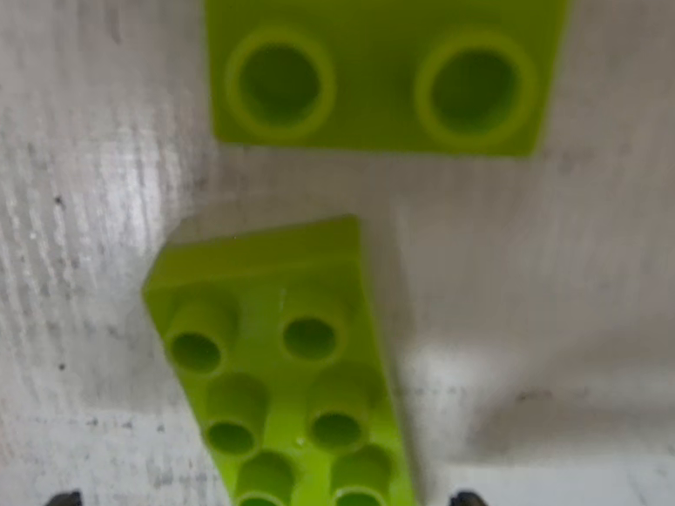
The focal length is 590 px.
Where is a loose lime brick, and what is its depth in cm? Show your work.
Location: (298, 403)
Endpoints: (202, 435), (393, 391)
Size in pixels = √((393 - 202)² + (435 - 391)²) = 196 px
Real size ≈ 2.9 cm
Distance from the camera = focal length × real size / size in pixels = 590 × 2.9 / 196 = 8.7 cm
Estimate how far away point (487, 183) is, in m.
0.085
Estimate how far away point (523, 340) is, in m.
0.098
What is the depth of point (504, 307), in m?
0.095
